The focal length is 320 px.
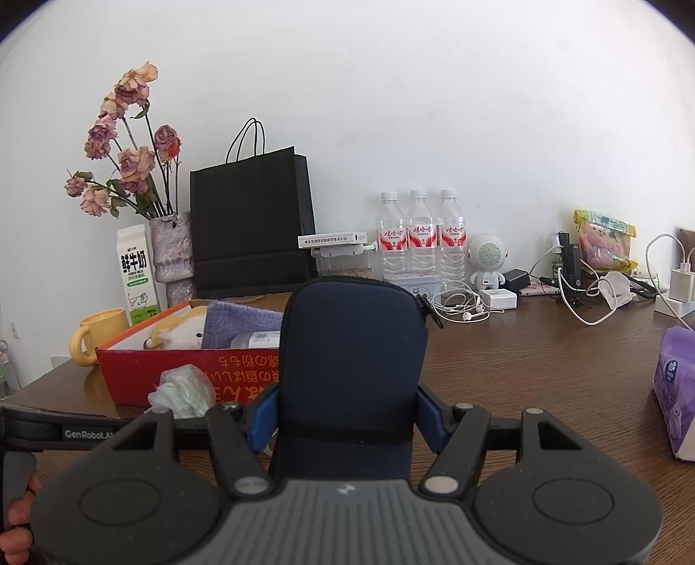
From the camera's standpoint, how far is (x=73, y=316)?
2.782 feet

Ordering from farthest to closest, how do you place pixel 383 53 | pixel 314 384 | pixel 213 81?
pixel 213 81 > pixel 383 53 > pixel 314 384

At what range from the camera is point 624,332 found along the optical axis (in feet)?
1.192

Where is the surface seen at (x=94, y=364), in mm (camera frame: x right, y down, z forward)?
(-438, 87, 425)

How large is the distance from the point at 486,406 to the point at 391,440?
0.604 feet

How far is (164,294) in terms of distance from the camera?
2.342ft

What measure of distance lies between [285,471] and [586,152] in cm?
90.5

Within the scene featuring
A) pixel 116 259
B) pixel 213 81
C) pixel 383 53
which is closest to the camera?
pixel 383 53

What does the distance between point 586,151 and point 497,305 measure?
1.706 feet

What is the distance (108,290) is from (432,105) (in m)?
1.032

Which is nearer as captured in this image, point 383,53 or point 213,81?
point 383,53

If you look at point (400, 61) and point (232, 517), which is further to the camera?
point (400, 61)

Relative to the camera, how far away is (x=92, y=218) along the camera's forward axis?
0.746 metres

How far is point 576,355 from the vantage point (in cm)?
32.7

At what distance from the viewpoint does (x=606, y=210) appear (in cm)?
60.0

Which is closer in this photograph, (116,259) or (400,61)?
(400,61)

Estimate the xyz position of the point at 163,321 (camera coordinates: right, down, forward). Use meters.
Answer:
(-0.249, 0.010, 0.387)

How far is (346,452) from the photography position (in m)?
0.119

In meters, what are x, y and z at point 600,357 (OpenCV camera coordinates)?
(0.314, 0.054, 0.309)

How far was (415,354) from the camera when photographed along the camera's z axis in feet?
0.409

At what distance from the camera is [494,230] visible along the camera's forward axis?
657 millimetres

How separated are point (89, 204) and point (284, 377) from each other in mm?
696

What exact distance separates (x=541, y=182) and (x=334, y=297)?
0.732m
